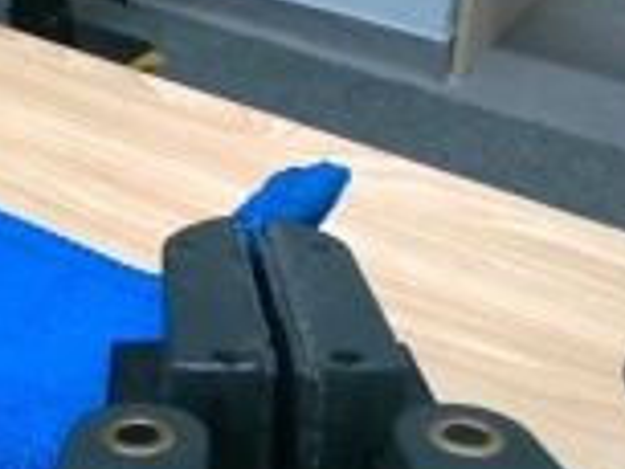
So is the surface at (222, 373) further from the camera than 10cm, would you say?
No
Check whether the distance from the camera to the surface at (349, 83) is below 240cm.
Yes
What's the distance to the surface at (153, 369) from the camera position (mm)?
92mm
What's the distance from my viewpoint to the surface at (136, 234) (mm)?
462mm
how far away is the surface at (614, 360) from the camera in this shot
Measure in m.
0.407m
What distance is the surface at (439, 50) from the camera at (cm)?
165.9cm
